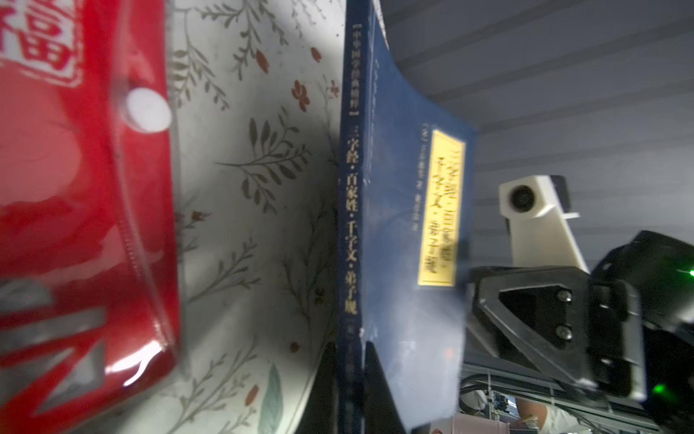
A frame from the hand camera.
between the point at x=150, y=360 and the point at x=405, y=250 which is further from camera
point at x=405, y=250
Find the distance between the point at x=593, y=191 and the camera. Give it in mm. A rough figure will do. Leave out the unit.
340
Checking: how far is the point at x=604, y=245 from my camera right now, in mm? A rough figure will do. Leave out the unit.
365
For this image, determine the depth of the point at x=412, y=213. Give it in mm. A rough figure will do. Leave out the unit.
139
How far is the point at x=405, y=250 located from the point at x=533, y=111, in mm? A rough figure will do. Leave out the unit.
328
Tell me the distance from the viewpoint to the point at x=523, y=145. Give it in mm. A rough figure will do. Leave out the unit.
351
